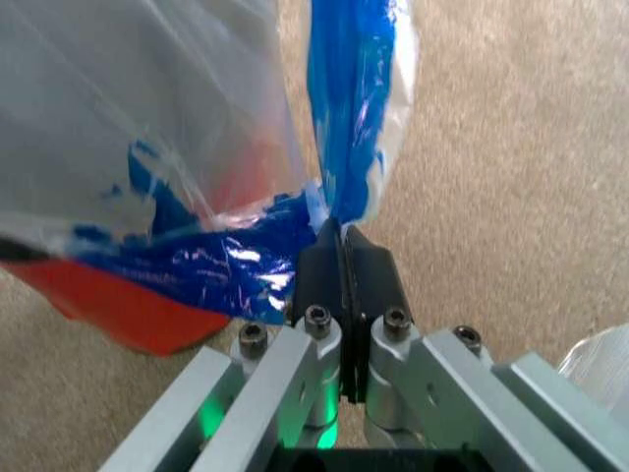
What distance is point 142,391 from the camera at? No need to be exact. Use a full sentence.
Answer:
The estimated depth of point 142,391 from the camera is 334mm.
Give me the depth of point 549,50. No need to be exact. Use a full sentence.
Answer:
From where the picture was taken, point 549,50 is about 461mm away.
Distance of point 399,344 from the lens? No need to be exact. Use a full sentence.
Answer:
Looking through the camera, point 399,344 is about 91mm away.
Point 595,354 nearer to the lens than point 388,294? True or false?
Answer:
False
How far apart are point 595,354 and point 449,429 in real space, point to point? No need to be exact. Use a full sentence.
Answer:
The segment joining point 595,354 and point 449,429 has a length of 341mm.
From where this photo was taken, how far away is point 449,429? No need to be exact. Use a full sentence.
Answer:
Relative to the camera, point 449,429 sits at a depth of 72mm.
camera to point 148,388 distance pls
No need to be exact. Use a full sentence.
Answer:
The depth at point 148,388 is 335mm.
